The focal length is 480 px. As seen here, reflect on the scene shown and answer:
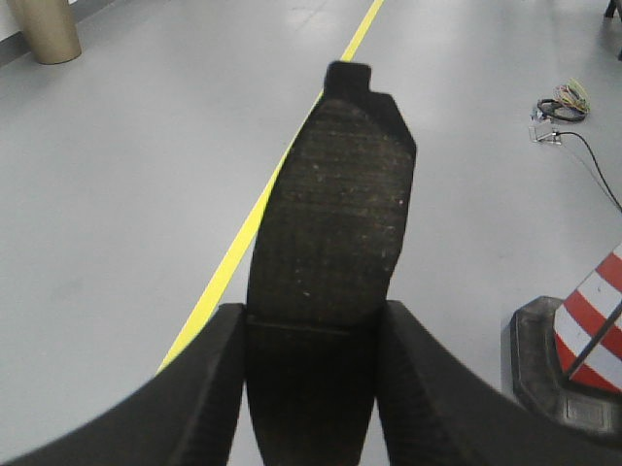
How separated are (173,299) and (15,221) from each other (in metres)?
0.68

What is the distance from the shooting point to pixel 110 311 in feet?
4.43

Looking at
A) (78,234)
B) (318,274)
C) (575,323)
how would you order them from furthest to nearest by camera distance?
(78,234), (575,323), (318,274)

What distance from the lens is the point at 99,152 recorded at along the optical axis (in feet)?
6.26

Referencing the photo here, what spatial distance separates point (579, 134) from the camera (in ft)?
6.57

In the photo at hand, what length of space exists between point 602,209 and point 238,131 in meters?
1.40

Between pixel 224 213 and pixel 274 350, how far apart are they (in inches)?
61.23

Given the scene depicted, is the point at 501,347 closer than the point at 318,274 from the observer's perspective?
No

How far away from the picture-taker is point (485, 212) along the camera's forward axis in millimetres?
1661

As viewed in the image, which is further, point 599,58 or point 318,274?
point 599,58

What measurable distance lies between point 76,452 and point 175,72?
256.0cm

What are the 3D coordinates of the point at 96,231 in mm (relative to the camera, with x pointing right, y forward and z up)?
(-694, 1582, -45)

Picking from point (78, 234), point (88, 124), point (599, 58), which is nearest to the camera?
point (78, 234)

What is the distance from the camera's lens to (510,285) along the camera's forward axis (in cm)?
142.3

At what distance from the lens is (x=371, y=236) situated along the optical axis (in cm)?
11.6

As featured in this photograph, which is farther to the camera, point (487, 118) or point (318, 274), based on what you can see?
point (487, 118)

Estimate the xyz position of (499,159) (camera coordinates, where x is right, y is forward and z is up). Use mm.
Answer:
(743, 1882, 228)

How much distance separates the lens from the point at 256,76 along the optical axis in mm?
2387

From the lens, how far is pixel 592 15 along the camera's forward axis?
3.00 metres

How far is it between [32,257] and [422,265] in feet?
3.95

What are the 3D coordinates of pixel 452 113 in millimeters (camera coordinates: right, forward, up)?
(638, 2140, 468)

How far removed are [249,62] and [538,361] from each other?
1966 millimetres

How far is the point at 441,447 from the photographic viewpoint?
0.07 metres
